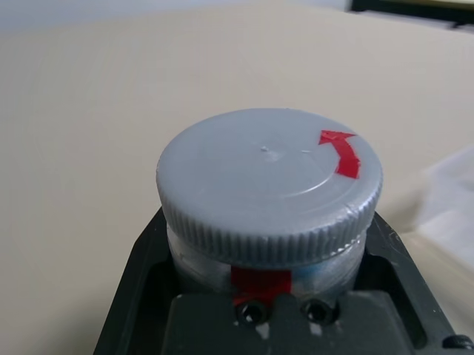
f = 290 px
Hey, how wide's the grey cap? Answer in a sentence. The span of the grey cap from edge to edge is 52 millimeters.
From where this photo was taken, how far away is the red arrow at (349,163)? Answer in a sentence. Along the camera's viewing axis, the red arrow at (349,163) is 72 millimeters out.
